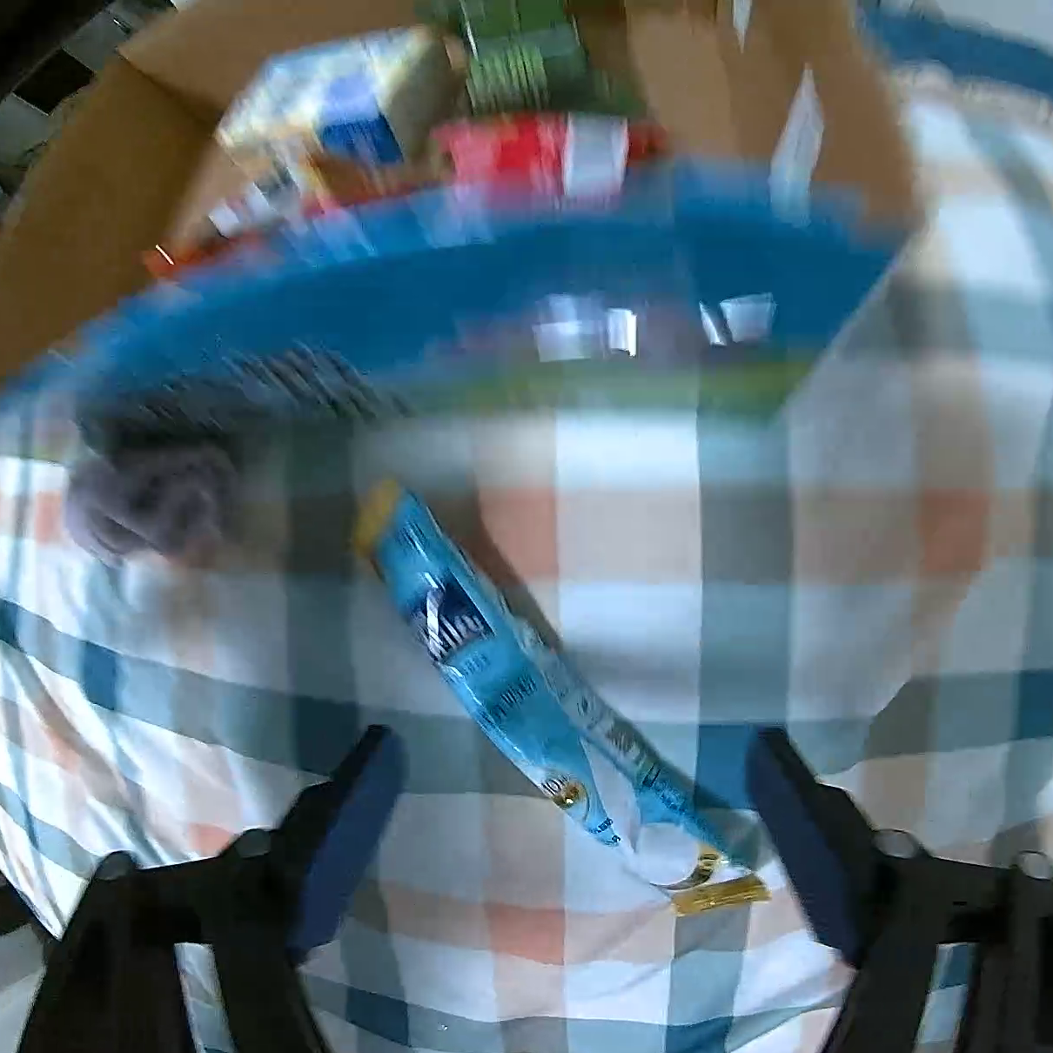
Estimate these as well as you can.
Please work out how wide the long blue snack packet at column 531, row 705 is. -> Just about 3.0cm.
